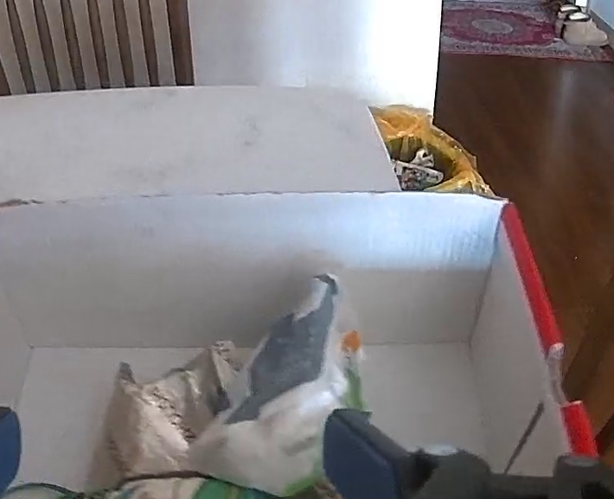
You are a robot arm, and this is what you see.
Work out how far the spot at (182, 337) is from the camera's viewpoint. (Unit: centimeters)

36.4 centimeters

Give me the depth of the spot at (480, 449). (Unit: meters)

0.322 meters

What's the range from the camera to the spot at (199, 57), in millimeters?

1291 millimeters

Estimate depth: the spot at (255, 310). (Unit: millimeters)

353 millimeters

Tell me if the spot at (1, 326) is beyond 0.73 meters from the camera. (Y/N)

N

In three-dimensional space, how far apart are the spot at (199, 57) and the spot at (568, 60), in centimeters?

176.3 centimeters

